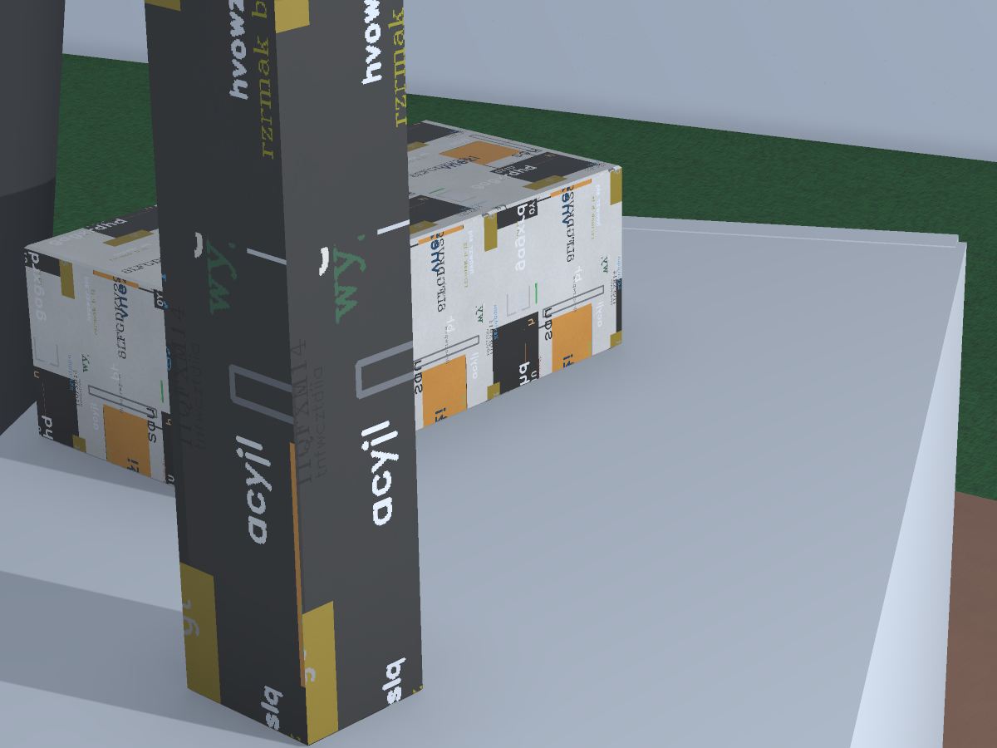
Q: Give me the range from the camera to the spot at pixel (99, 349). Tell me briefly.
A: I'd estimate 0.812 m.
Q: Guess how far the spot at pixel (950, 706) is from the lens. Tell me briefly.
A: 1.416 m.
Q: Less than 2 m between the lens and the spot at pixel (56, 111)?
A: yes
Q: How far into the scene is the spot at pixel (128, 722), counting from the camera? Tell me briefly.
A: 0.673 m, roughly.
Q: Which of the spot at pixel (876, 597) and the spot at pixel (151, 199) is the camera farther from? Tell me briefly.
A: The more distant is the spot at pixel (151, 199).
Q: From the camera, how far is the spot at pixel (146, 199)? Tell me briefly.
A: The camera is 4.369 m from the spot at pixel (146, 199).
